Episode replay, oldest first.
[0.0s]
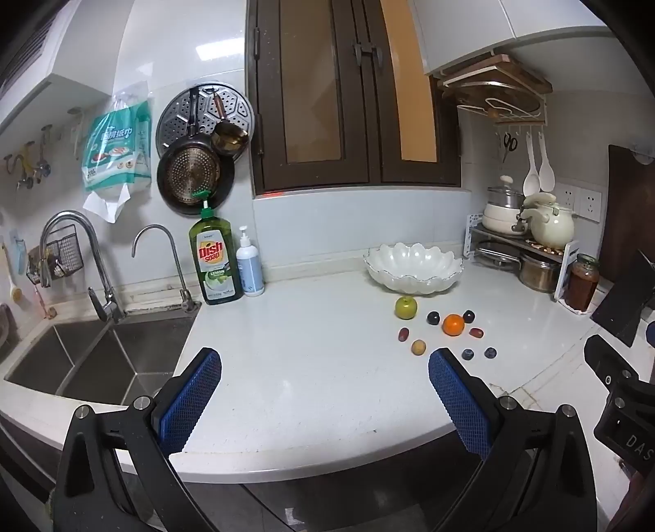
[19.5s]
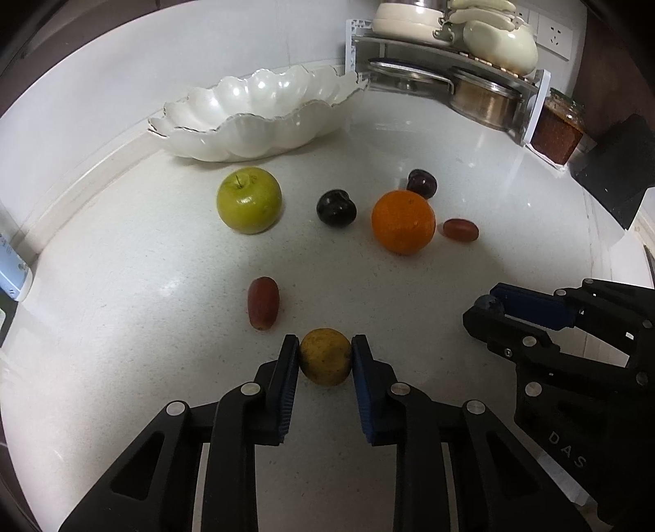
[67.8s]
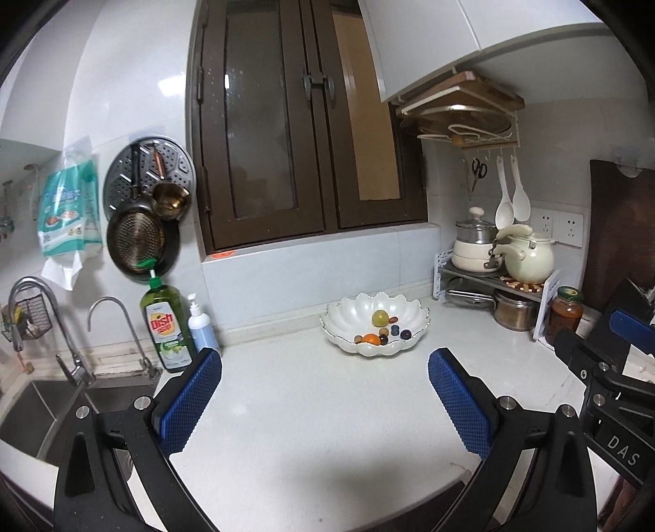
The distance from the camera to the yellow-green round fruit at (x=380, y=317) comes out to 68.3 cm.
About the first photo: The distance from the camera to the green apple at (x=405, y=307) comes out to 50.2 cm.
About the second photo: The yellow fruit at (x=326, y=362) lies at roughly 10.4 cm from the camera.
